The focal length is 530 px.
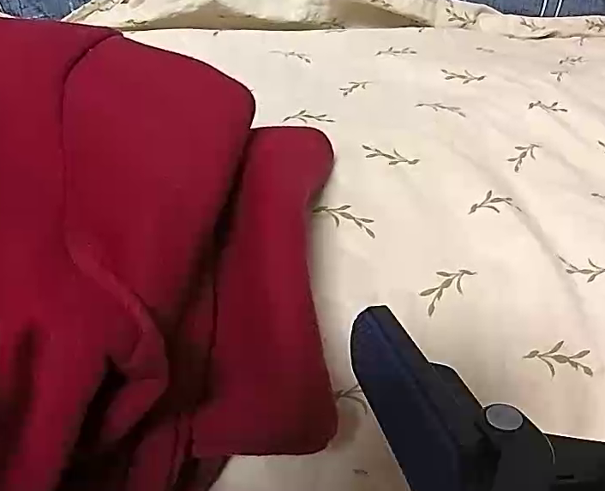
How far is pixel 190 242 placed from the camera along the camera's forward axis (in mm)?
144

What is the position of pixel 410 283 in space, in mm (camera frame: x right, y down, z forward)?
(39, 14, 190)

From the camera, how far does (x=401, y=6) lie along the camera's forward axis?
1.140ft

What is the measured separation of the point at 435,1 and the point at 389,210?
0.725 ft

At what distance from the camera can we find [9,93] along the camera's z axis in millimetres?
169

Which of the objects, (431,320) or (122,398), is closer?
(122,398)

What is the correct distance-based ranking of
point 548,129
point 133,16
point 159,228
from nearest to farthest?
point 159,228 → point 548,129 → point 133,16

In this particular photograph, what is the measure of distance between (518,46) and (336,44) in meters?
0.135

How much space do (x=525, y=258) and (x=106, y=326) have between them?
0.509 ft

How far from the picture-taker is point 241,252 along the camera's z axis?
0.536 ft

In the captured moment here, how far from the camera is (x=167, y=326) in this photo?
0.421ft

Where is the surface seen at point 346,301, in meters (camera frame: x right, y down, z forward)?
(0.016, 0.019, 0.185)

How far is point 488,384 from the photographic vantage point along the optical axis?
0.163m

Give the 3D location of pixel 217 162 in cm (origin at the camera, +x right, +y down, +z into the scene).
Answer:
(-2.7, -2.6, 16.6)

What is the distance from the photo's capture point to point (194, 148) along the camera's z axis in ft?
0.543

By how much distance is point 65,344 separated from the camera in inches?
4.46

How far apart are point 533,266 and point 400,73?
0.154m

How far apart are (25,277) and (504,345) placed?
152mm

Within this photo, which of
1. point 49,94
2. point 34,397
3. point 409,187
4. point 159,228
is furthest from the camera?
point 409,187

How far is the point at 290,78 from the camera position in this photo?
0.294 metres

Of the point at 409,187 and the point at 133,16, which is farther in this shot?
the point at 133,16

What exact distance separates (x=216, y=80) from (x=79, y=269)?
99 mm

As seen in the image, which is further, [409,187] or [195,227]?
[409,187]
